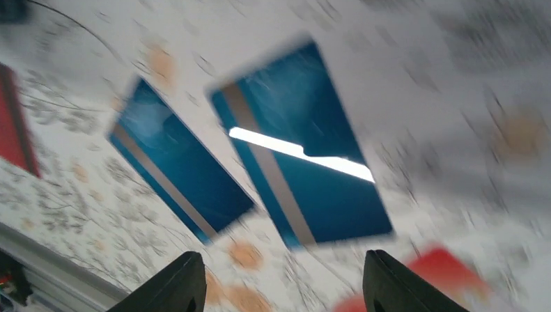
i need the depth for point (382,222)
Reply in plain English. 120 mm from the camera.
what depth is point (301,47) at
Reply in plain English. Roughly 106 mm from the viewpoint.
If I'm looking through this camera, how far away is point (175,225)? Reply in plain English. Somewhere near 182 mm.
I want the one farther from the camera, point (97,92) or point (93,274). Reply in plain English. Point (93,274) lies farther out.
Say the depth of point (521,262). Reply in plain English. About 103 mm from the camera.
